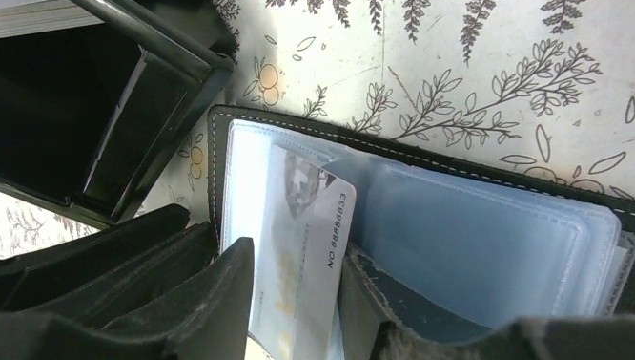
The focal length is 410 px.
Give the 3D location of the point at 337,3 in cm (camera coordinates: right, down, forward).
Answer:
(0.7, -6.0, 14.4)

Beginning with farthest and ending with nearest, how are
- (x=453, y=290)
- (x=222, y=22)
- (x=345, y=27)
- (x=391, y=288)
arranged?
(x=222, y=22) > (x=345, y=27) > (x=453, y=290) > (x=391, y=288)

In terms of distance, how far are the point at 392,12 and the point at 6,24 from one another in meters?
0.182

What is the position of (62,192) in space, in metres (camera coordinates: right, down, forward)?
(-0.123, 0.006, 0.192)

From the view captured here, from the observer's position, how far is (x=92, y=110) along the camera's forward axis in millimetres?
231

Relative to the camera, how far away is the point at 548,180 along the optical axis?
111 mm

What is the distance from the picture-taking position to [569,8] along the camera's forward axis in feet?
0.342

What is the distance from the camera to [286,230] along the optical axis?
149mm

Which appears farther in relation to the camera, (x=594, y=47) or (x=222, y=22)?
(x=222, y=22)

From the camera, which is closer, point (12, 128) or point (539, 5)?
point (539, 5)

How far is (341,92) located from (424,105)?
0.103 ft

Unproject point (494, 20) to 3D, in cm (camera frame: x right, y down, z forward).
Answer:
(4.8, -4.3, 11.5)

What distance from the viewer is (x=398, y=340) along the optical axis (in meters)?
0.061

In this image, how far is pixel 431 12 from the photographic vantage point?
12.5 centimetres

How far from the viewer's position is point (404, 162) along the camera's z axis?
13.4 centimetres

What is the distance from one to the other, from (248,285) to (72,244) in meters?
0.096

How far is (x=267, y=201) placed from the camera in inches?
6.13

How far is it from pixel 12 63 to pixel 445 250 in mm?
234

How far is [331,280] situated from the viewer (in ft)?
0.444

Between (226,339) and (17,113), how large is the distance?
0.604 ft

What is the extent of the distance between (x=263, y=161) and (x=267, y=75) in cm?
3.7

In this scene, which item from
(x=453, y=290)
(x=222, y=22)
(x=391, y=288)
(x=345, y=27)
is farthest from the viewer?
(x=222, y=22)

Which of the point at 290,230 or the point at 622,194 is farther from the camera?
the point at 290,230
